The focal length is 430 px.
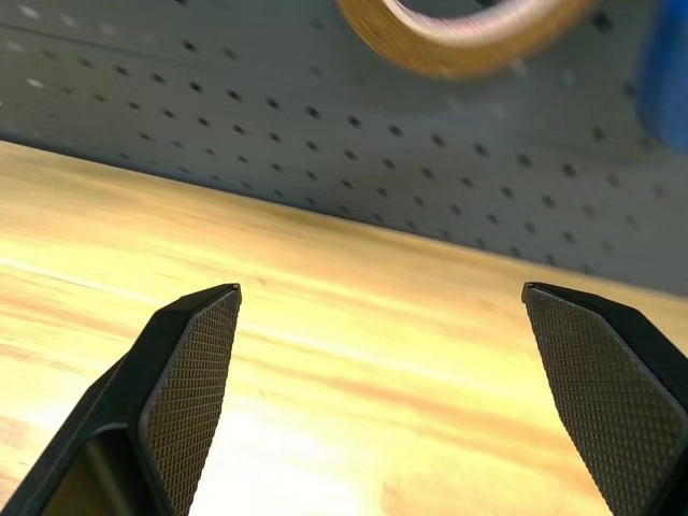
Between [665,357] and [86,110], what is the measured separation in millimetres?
348

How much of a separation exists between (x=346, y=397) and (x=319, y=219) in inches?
4.70

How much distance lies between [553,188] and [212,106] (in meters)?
0.218

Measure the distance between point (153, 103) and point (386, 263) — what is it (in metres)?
0.187

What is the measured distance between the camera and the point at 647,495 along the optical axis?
0.205 feet

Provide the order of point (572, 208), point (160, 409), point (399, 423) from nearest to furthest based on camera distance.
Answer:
point (160, 409)
point (399, 423)
point (572, 208)

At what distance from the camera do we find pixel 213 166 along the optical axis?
30.7 centimetres

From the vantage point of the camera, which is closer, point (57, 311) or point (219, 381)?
point (219, 381)

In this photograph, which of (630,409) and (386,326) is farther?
(386,326)

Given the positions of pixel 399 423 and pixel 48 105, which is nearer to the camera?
pixel 399 423

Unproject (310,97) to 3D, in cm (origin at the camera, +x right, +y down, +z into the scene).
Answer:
(-1.8, -9.5, 24.5)

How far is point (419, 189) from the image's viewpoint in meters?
0.280

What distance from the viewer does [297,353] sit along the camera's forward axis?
221 millimetres

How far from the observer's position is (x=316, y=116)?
25.6 cm

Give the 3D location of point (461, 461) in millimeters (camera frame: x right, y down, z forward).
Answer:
(56, 93, 193)

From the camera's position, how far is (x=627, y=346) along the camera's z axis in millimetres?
67

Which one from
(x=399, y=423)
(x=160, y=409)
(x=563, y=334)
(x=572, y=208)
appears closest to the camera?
(x=160, y=409)

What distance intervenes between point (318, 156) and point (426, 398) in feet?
0.540

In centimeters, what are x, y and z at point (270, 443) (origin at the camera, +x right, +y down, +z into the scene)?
(-3.2, 8.4, 19.0)

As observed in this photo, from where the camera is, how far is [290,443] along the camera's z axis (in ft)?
0.627

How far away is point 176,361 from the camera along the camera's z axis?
0.217 feet

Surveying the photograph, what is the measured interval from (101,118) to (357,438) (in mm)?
277

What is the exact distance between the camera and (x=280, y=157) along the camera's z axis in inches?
11.31
